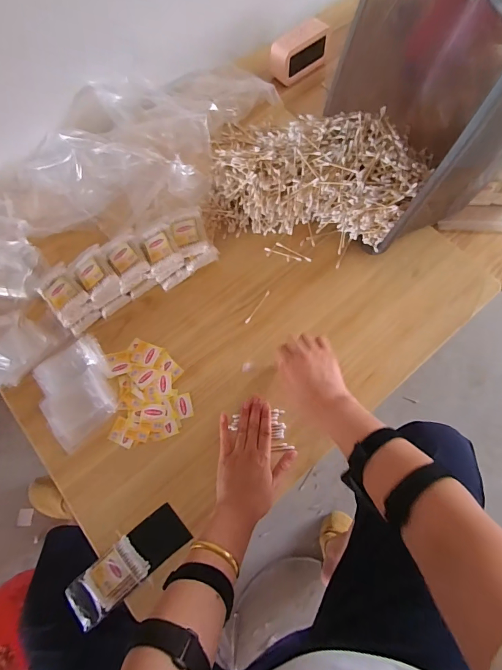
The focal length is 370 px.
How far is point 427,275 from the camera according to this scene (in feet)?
2.17

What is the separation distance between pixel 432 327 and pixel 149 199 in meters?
0.56

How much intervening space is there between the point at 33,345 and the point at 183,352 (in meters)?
0.25

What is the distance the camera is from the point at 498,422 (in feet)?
3.57

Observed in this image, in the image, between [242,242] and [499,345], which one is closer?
[242,242]

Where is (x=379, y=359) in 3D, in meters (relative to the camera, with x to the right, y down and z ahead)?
(0.207, 0.040, 0.599)

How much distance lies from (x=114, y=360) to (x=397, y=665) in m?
0.55

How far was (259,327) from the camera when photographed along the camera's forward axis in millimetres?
631

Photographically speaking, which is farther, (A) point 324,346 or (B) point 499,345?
(B) point 499,345

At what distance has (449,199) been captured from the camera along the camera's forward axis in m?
0.65

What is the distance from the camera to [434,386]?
1.10 meters

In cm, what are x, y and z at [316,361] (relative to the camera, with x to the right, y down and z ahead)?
(9.3, 3.8, 52.4)

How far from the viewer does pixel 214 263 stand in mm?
689

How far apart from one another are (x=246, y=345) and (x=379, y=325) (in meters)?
0.23

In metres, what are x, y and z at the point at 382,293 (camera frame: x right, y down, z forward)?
(0.227, -0.071, 0.639)

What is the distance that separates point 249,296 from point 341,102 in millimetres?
358

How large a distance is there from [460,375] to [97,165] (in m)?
1.12

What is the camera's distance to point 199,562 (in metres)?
0.42

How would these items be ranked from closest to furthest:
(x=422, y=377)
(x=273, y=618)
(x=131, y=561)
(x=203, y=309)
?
(x=131, y=561) < (x=203, y=309) < (x=273, y=618) < (x=422, y=377)

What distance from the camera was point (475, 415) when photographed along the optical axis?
1.11 m

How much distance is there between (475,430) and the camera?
109.0 centimetres

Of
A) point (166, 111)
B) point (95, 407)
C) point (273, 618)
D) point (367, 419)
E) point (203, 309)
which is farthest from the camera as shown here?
point (273, 618)
